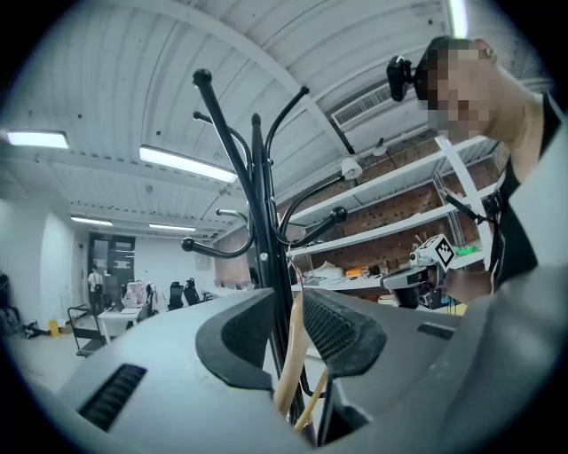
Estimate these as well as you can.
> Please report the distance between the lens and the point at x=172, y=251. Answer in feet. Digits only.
12.6
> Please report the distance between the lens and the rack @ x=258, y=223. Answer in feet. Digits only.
0.7
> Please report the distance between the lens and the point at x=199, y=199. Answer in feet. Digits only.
8.6
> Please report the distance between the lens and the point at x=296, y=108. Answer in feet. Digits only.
4.0
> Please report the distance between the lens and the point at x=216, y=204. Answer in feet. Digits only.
9.9
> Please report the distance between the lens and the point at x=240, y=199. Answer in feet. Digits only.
8.7
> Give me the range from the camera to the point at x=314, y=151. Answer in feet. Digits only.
6.3
